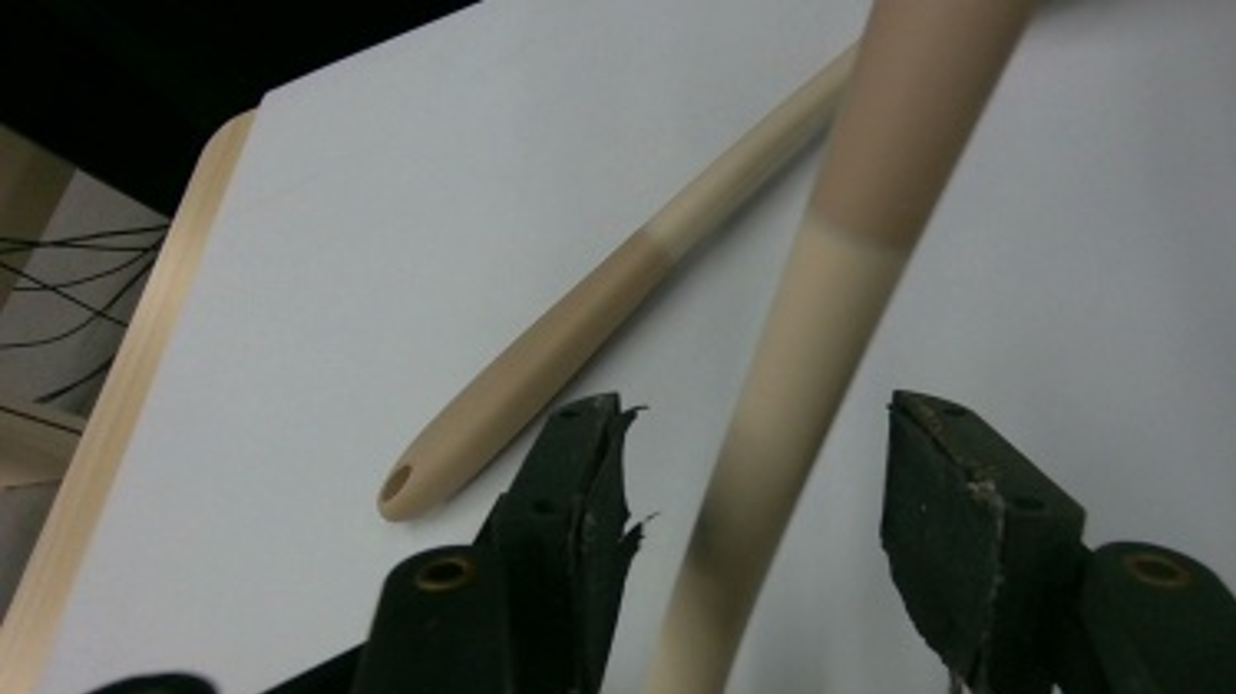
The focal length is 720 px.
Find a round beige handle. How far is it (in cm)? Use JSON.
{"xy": [523, 378], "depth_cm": 21.5}
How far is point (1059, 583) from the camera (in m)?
0.07
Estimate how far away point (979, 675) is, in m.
0.07
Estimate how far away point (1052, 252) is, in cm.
18.1
